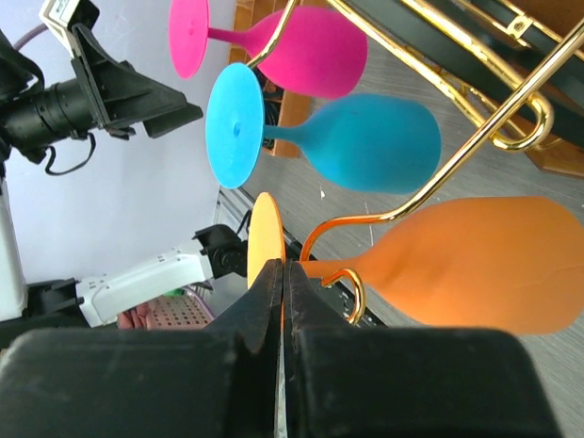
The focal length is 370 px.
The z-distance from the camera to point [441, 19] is 12.0 centimetres.
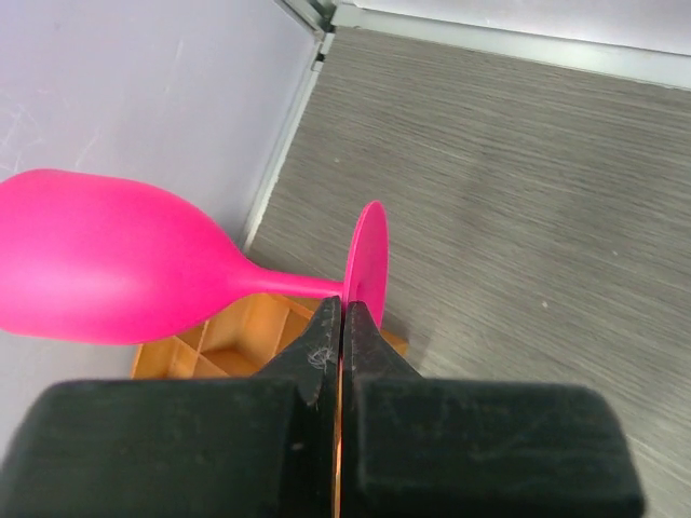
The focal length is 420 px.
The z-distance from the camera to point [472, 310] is 31.2 centimetres.
